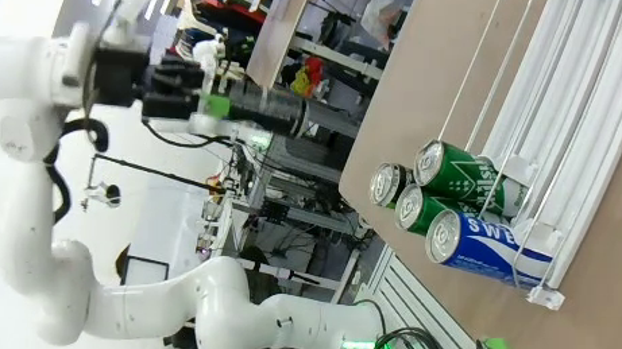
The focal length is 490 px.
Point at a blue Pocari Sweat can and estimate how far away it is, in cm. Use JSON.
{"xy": [464, 243], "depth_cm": 43.4}
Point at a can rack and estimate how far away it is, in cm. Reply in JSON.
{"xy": [557, 138], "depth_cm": 52.7}
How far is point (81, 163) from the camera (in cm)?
341.4
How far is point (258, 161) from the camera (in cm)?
263.0
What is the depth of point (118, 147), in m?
3.428
